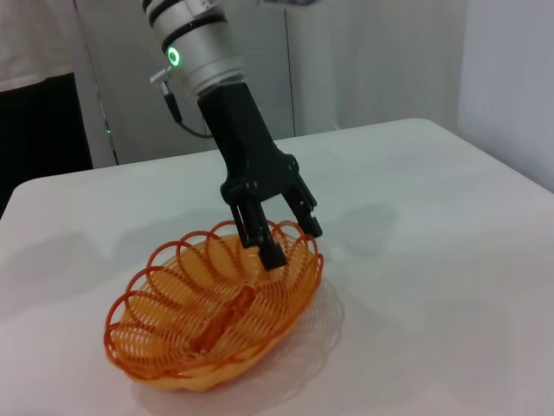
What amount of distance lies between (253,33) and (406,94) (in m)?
1.102

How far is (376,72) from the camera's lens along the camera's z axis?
1.341m

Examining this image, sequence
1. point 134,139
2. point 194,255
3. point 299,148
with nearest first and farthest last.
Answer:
point 194,255 < point 299,148 < point 134,139

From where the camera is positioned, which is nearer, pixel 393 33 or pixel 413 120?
pixel 413 120

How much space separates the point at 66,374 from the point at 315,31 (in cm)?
159.5

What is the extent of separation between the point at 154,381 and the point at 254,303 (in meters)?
0.113

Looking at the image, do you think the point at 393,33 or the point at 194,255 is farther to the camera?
the point at 393,33

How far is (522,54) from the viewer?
2.190 ft

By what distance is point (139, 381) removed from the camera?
0.350 metres

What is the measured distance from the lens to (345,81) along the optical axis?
1.580 m

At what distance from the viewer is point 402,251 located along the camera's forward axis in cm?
52.0

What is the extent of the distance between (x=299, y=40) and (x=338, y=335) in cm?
174.8

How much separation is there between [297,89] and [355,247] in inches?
67.11

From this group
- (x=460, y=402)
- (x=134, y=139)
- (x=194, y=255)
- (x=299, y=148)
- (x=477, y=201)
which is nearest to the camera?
(x=460, y=402)

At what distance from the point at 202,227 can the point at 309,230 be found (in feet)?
0.545

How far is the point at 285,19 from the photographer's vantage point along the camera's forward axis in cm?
212.1

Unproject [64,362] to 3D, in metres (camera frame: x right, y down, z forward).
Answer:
(-0.169, 0.119, 0.409)

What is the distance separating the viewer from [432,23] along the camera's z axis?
1.035m

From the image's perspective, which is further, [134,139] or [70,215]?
[134,139]

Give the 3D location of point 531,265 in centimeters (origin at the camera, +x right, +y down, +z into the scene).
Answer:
(23.0, 5.2, 49.1)

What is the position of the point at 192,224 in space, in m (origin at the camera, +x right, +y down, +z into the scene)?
(-0.101, 0.016, 0.589)

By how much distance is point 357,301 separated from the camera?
0.457 meters

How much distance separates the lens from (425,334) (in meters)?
0.416
